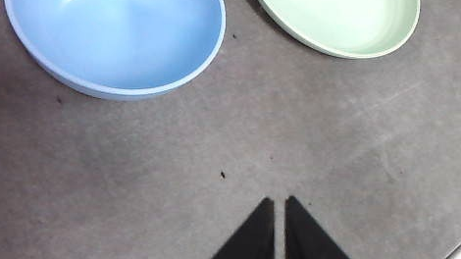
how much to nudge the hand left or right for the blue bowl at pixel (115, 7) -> 12.4 centimeters left
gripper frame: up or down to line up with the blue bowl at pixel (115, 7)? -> up
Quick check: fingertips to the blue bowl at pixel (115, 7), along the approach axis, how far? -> 23.2 centimeters
